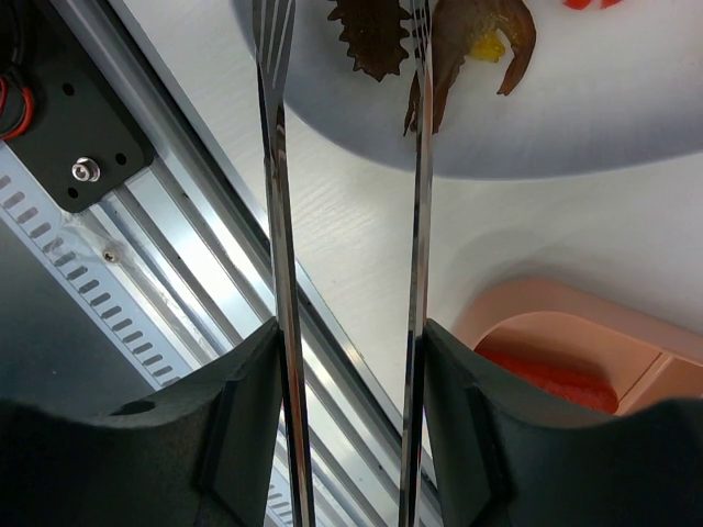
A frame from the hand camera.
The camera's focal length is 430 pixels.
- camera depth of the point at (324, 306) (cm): 26.7
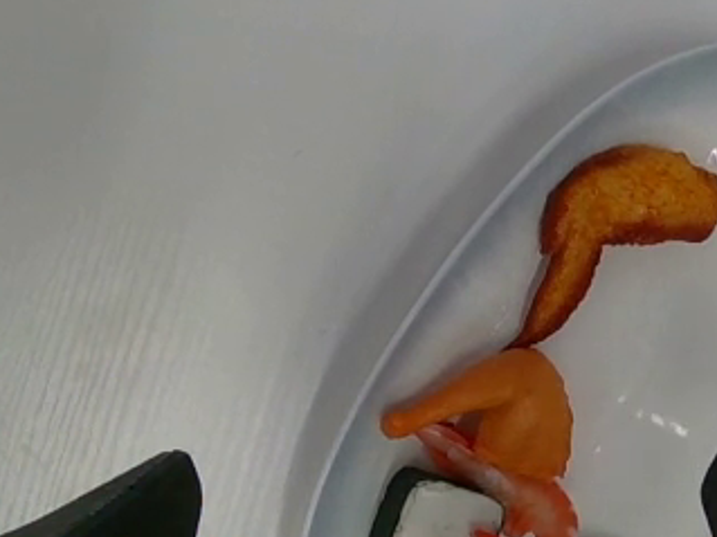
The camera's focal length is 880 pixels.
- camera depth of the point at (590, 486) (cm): 33.7
